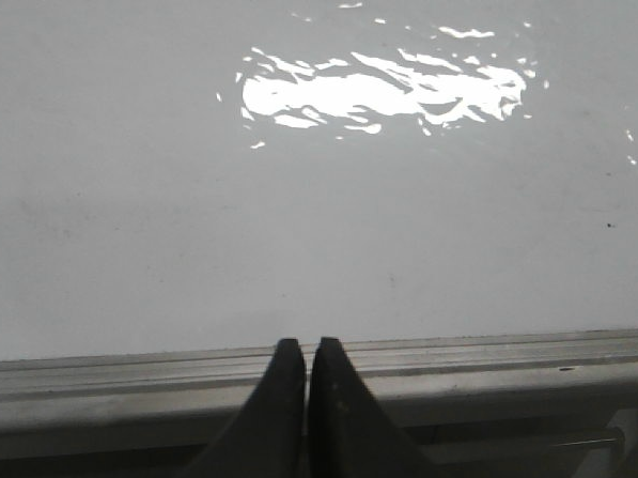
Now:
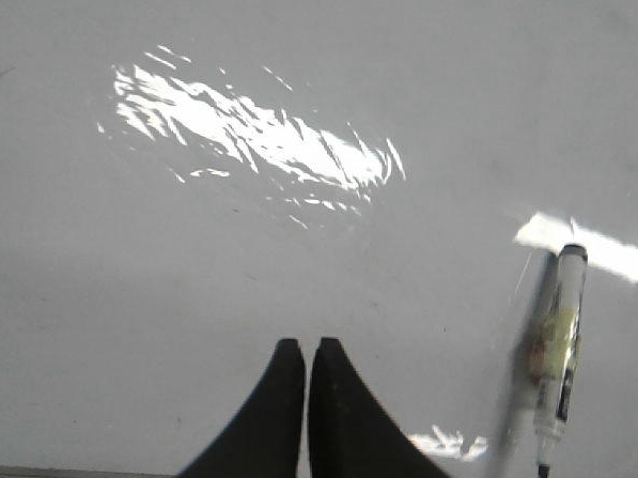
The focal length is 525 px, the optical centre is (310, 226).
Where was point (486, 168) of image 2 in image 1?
out of view
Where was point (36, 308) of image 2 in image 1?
[208, 181]
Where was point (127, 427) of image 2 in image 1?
[337, 287]
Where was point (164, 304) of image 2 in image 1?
[336, 151]
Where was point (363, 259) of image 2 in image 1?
[558, 50]
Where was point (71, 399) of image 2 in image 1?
[270, 266]
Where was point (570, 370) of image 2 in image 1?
out of view
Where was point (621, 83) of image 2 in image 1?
out of view
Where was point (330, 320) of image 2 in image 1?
[538, 130]
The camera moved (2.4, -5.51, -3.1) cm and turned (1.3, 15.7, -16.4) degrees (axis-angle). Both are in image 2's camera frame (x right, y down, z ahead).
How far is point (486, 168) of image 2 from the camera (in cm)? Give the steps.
In image 1: out of view, so can't triangulate
Depth by eye ≈ 28.9 cm
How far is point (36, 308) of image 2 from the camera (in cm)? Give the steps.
In image 1: (208, 181)
Lens distortion: small
Corrected for the turn = (208, 181) rotated by (-1.3, -15.7, 16.4) degrees = (66, 138)
Disparity in y = 138 − 308 = -170 px
Pixels from centre = 138 − 226 = -88 px
Depth = (focal length × move down − pixels from centre × move ahead) / disparity = (525 × (-5.51) − (-88) × (-3.1)) / (-170) = (-2892.75 − 272.8) / (-170) = -3165.55 / (-170) = 18.6 cm
